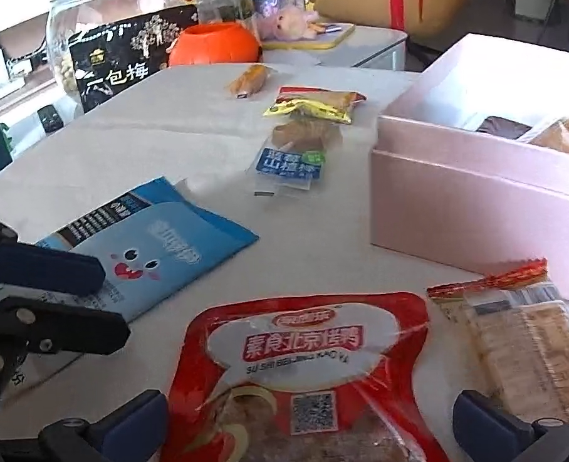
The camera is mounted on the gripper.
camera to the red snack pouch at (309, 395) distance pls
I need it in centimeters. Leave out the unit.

13.3

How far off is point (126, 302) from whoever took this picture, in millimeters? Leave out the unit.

199

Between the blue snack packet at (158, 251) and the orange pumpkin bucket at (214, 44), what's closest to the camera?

blue snack packet

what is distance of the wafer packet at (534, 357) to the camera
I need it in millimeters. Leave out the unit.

135

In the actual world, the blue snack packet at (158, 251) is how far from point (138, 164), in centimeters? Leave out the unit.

12.7

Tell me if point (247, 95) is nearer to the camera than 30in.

yes

